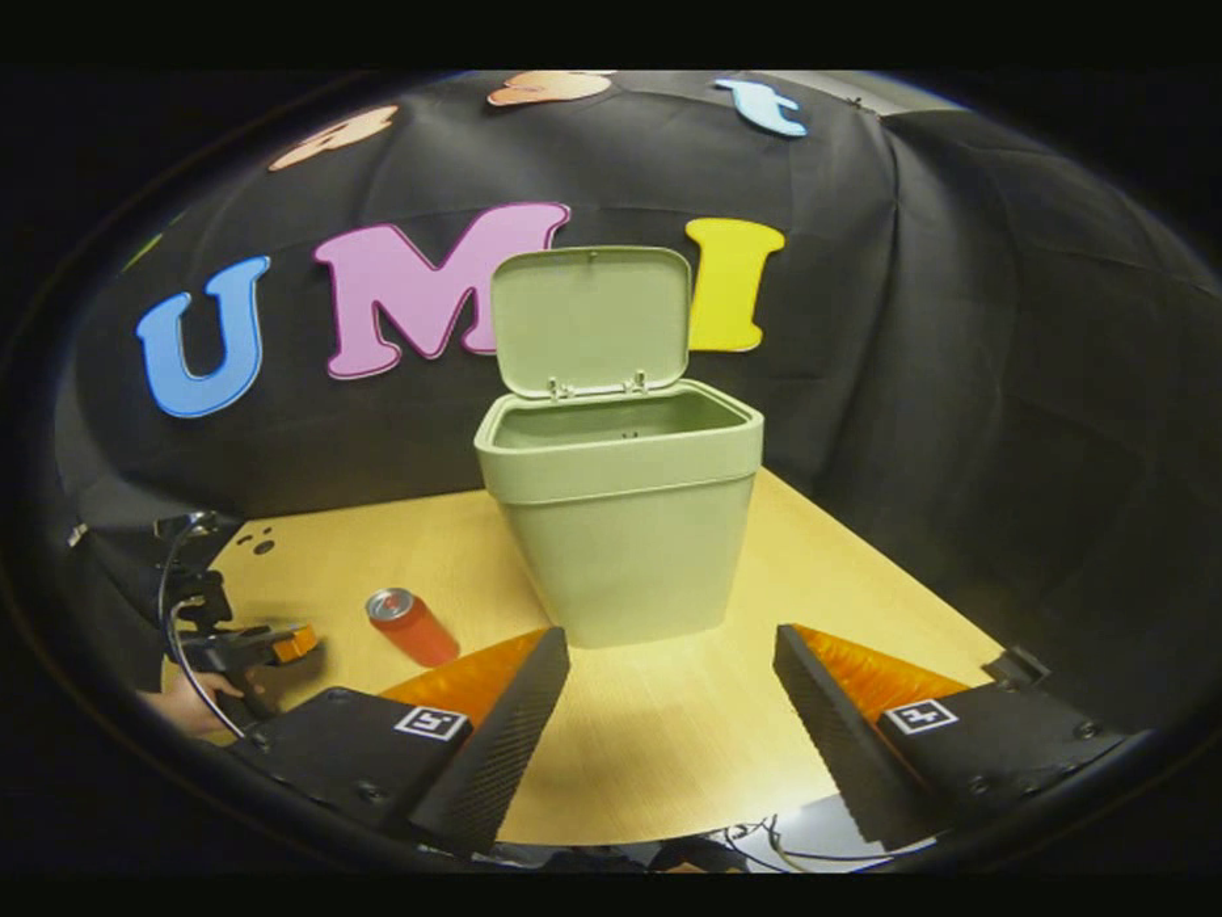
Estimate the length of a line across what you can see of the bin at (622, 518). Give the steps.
Real span: about 20.8 cm
Edges: (475, 446), (762, 446)
Apparent span = 762 - 475 = 287 px
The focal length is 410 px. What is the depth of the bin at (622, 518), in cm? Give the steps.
Depth = focal length * real span / apparent span = 410 * 20.8 / 287 = 29.7 cm
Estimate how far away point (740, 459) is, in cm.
30.2
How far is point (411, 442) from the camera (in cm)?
63.5
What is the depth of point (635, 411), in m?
0.471
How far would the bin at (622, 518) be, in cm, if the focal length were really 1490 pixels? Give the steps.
Depth = focal length * real span / apparent span = 1490 * 20.8 / 287 = 108.0 cm
